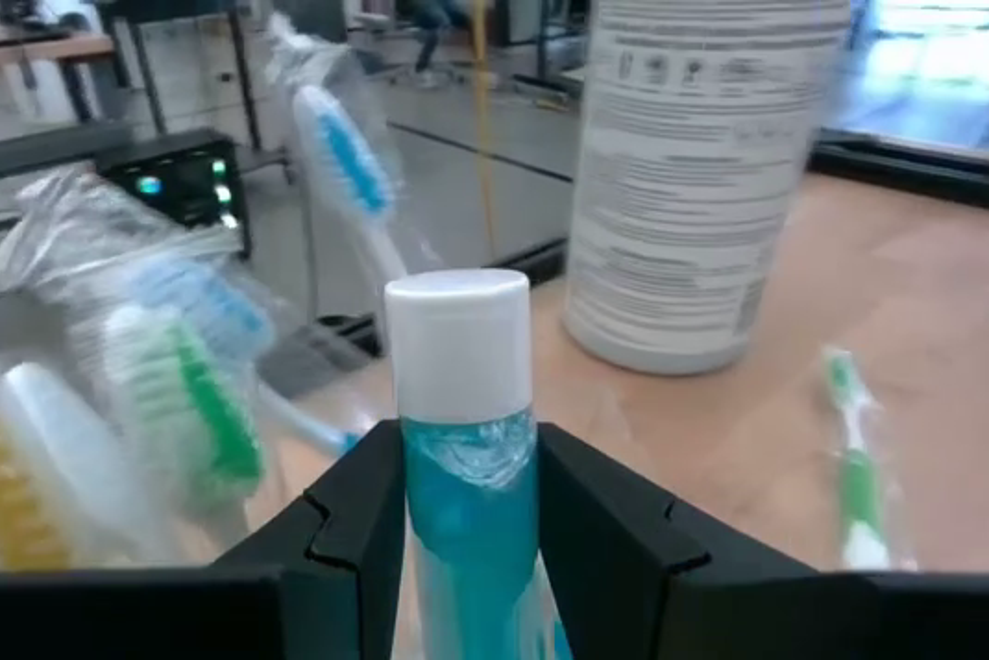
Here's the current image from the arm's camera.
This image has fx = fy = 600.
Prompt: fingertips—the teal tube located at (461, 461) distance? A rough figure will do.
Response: Roughly 2 centimetres.

